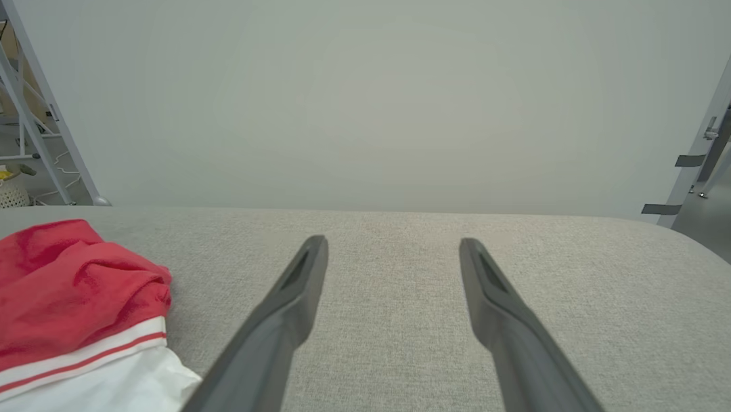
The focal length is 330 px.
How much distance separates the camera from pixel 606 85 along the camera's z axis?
478 mm

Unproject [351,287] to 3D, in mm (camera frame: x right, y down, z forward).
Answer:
(-12, 72, 291)

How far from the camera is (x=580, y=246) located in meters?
0.342

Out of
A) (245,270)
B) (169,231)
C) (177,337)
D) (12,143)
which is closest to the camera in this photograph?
(177,337)

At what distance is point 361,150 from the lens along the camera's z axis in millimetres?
600

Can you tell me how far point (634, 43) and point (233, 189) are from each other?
28.38 inches

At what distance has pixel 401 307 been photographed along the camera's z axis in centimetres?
26.6

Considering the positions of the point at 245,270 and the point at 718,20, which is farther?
the point at 718,20

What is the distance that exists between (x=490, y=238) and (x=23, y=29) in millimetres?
880

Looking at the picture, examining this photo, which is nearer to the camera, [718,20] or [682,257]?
[682,257]

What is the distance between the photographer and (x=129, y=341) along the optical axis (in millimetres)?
211

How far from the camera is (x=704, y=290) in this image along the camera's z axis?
0.280 m

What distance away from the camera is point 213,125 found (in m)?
0.631

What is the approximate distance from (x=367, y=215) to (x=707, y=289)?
0.351 meters

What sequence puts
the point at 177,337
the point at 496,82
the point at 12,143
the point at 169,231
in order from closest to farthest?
the point at 177,337 < the point at 169,231 < the point at 496,82 < the point at 12,143

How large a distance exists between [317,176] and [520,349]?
595mm

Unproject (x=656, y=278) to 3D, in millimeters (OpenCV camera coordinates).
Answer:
(274, 69, 293)

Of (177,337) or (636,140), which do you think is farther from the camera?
(636,140)

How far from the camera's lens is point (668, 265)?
31.2cm

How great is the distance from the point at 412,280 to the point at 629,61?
467mm

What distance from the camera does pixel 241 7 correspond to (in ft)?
1.712

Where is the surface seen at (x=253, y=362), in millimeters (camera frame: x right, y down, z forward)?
(-23, 32, 68)

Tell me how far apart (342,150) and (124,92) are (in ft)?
1.382
